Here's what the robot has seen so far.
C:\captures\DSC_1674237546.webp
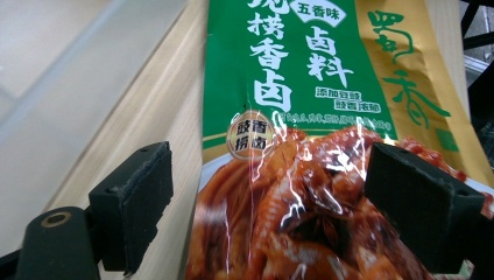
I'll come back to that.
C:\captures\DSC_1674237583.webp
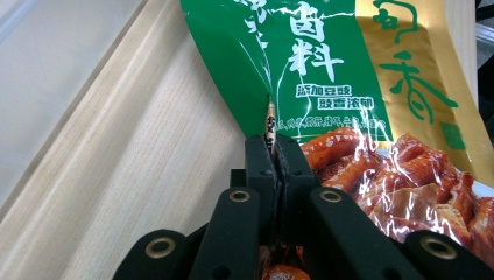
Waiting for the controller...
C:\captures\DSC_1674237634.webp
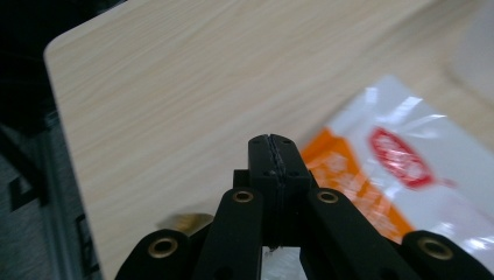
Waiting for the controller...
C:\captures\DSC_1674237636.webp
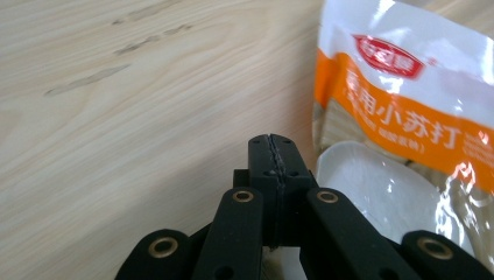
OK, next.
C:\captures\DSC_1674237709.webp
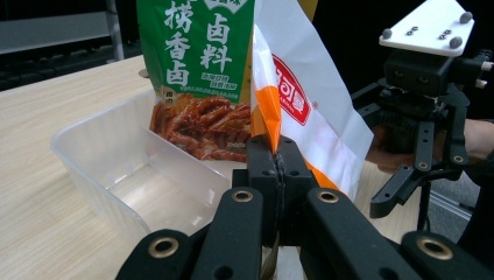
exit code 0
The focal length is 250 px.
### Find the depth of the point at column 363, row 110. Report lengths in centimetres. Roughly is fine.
23 centimeters, roughly.

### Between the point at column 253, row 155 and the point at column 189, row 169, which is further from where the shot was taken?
I'd go with the point at column 189, row 169.

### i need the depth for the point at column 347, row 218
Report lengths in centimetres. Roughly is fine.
6 centimeters.

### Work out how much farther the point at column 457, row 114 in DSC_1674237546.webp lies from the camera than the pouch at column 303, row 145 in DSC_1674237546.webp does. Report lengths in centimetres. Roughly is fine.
The point at column 457, row 114 in DSC_1674237546.webp is farther by 4 centimeters.

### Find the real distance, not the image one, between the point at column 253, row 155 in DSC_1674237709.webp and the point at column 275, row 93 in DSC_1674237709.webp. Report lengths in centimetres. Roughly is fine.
Roughly 3 centimeters in a straight line.

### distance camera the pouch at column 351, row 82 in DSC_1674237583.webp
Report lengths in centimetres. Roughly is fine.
Maybe 12 centimeters.

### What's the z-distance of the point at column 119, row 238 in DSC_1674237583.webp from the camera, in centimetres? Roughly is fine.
It's roughly 10 centimeters from the lens.

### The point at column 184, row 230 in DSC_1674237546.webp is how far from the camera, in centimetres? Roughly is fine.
It's roughly 11 centimeters from the lens.

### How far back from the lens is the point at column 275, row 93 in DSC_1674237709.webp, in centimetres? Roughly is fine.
10 centimeters, roughly.

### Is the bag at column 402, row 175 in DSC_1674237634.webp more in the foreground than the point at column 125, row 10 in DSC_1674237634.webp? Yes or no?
Yes.

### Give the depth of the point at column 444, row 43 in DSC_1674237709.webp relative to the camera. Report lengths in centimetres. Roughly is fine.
It's 18 centimeters away.

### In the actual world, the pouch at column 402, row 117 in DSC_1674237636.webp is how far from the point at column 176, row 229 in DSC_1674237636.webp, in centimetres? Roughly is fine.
Somewhere around 15 centimeters.

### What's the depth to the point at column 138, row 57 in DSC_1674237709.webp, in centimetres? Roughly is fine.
The camera is 56 centimeters from the point at column 138, row 57 in DSC_1674237709.webp.

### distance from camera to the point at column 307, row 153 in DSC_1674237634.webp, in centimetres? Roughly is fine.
Estimated at 16 centimeters.

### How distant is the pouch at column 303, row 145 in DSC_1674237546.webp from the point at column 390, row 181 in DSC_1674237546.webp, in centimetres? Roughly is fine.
It comes to 5 centimeters.

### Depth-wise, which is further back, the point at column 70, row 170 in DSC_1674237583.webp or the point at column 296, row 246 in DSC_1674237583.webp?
It would be the point at column 70, row 170 in DSC_1674237583.webp.

